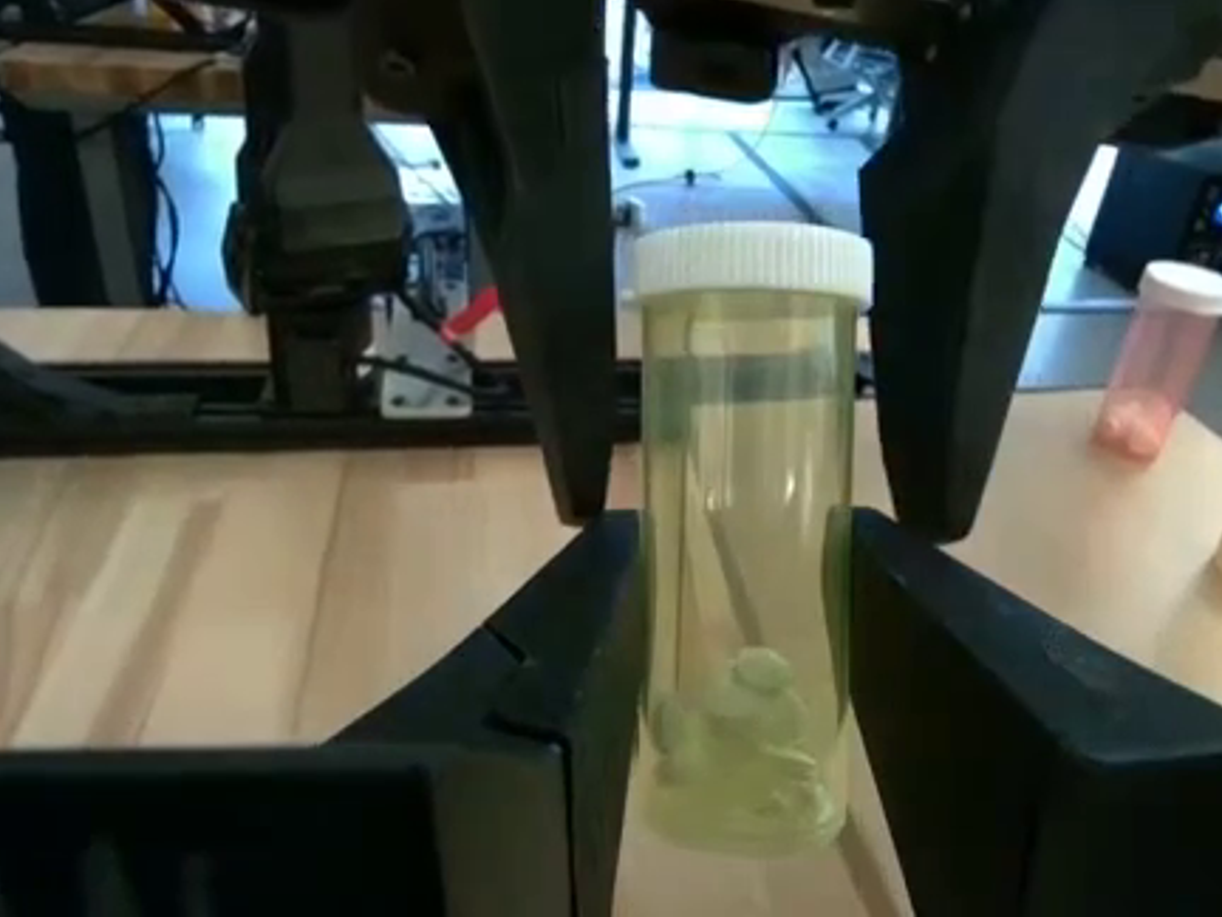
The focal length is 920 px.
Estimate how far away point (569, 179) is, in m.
0.100
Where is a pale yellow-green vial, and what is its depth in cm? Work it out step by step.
Position in the image: (751, 290)
Edges: (752, 225), (752, 853)
Size in the image = 853 - 225 = 628 px
Actual size ≈ 6.6 cm
Distance = focal length * actual size / size in the image = 920 * 6.6 / 628 = 9.7 cm
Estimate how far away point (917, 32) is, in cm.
14.1
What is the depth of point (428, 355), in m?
0.539
